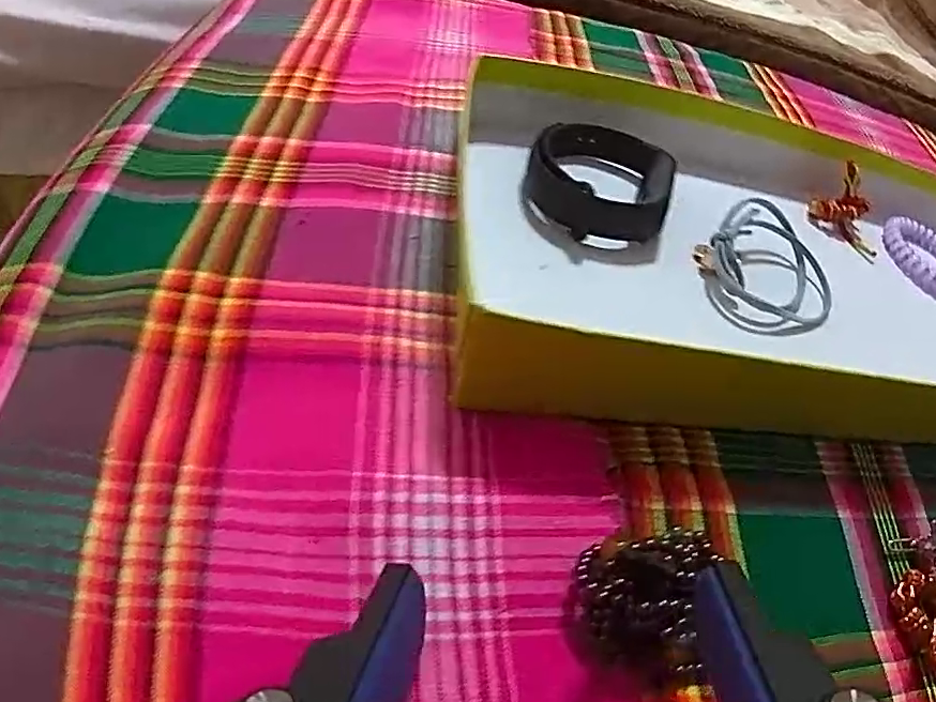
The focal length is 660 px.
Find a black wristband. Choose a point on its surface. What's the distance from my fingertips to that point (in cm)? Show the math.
Where the fingertips would meet: pixel (556, 580), depth ≈ 13.1 cm
Black wristband: pixel (558, 195), depth ≈ 21.0 cm
Ahead = object depth - fingertip depth = 21.0 - 13.1 = 7.9 cm
Right of the fingertips ≈ 0.1 cm
Down from the fingertips ≈ -10.5 cm
Straight-line distance = sqrt(ahead^2 + right^2 + down^2) = sqrt(7.9^2 + 0.1^2 + (-10.5)^2) = 13.1 cm
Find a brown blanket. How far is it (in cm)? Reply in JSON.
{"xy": [838, 2], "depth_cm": 104.2}
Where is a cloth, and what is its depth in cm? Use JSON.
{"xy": [178, 427], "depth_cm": 14.1}
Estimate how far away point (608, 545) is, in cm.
13.9
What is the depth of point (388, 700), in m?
0.091
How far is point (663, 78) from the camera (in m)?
0.334
